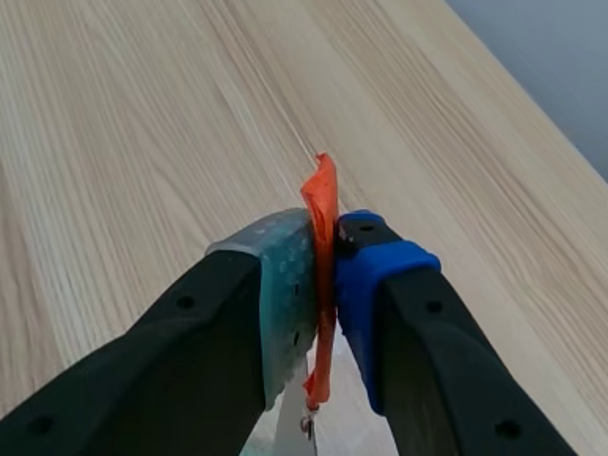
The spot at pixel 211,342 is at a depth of 3.4 inches.
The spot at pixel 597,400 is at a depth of 13.3 inches.
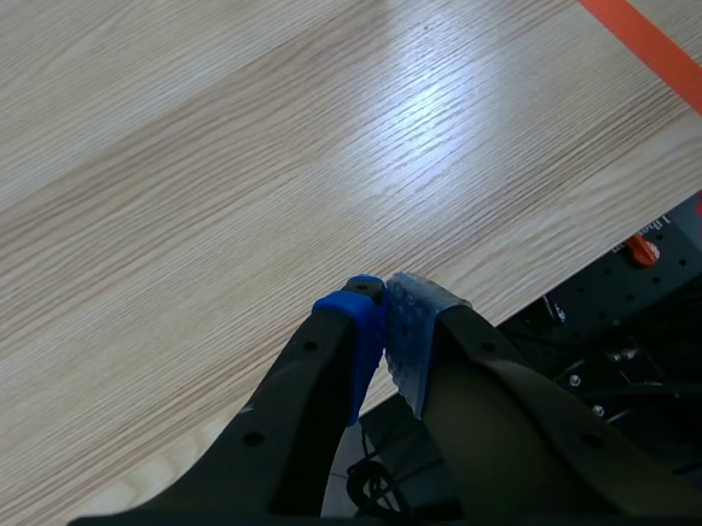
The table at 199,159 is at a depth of 10.3 inches.
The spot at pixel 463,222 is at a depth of 9.3 inches.
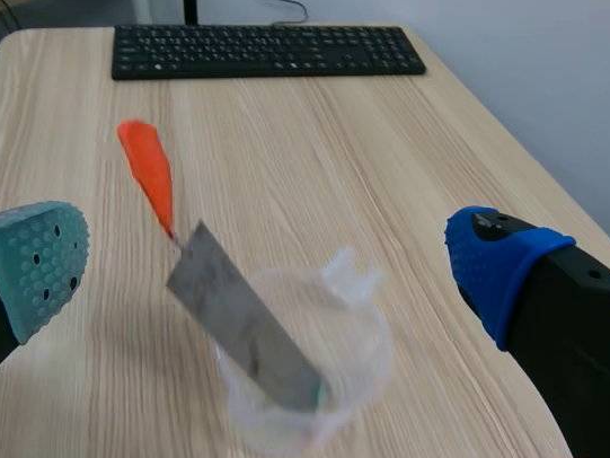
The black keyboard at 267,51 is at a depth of 22.7 inches.
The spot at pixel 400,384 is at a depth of 12.2 inches.
